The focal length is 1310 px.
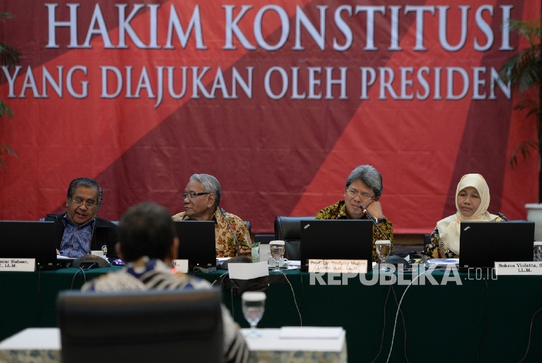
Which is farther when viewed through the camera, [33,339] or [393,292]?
[393,292]

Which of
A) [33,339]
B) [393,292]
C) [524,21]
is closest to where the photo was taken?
[33,339]

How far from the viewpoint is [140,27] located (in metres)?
9.98

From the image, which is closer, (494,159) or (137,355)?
(137,355)

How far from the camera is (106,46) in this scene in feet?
32.8

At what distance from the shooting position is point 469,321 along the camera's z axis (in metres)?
5.68

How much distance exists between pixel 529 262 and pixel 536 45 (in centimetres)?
419

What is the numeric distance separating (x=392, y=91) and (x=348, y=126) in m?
0.43

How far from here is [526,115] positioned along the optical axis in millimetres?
9852

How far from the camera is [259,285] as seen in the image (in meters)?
5.61

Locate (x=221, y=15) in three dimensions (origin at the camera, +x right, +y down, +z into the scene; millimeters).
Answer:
(-375, -1258, 9930)

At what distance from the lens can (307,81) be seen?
32.7 feet

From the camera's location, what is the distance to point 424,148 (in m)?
10.00

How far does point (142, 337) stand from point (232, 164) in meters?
7.47

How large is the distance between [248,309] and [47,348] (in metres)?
0.66

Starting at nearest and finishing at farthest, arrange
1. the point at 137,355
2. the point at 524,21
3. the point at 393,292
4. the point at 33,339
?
1. the point at 137,355
2. the point at 33,339
3. the point at 393,292
4. the point at 524,21

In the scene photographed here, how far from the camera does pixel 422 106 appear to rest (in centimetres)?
998

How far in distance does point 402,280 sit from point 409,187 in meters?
4.42

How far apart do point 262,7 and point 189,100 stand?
2.95 feet

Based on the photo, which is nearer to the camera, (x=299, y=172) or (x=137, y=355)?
(x=137, y=355)

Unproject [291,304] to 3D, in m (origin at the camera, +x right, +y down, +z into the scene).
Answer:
(0.09, 0.54, 5.71)

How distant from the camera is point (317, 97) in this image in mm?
9977

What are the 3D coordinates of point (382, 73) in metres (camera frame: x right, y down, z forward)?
(0.85, -0.82, 9.95)
